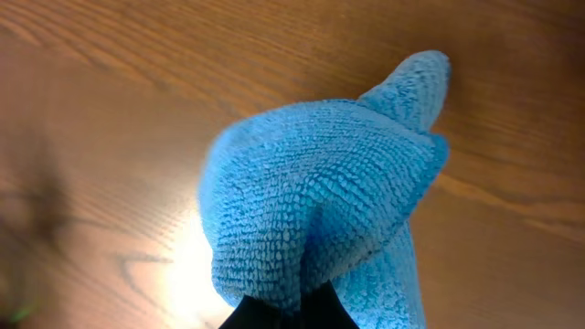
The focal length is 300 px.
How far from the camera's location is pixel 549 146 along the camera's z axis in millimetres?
293

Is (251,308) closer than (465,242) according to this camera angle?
Yes

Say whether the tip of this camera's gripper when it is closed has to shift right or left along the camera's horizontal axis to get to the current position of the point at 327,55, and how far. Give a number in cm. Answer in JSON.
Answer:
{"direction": "right", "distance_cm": 4.1}

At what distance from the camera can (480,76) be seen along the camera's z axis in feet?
0.981

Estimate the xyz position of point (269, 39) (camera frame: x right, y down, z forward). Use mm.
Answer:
(-23, -137, 327)

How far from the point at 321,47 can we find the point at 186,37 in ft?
0.509

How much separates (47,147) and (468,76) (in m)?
0.499

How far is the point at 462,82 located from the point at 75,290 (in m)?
0.519

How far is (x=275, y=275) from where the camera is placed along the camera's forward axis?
71mm

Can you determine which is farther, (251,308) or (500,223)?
(500,223)

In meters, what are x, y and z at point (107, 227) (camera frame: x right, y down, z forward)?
(-0.226, 0.079, 0.365)

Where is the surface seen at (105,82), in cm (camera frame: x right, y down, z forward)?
(-22.3, -9.8, 35.6)

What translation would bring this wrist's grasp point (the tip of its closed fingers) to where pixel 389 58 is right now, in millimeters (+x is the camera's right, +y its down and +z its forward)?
(105, -144, 216)

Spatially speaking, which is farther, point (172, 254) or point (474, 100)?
point (172, 254)

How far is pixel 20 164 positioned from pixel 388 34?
18.65 inches

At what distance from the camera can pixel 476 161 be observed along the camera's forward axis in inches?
11.93

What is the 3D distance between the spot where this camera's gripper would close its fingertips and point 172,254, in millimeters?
305

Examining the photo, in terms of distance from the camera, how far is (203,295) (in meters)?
0.351

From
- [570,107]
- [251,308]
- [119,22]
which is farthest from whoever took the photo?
[119,22]

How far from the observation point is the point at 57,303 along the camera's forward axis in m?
0.380

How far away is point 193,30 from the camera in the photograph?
0.339 metres

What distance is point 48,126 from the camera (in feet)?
1.211

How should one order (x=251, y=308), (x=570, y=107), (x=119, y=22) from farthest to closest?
(x=119, y=22), (x=570, y=107), (x=251, y=308)

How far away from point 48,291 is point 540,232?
581 mm

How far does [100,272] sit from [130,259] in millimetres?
47

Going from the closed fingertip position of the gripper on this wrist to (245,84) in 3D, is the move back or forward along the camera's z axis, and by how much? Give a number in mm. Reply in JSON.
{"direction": "forward", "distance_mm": 238}

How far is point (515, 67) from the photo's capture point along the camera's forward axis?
0.294m
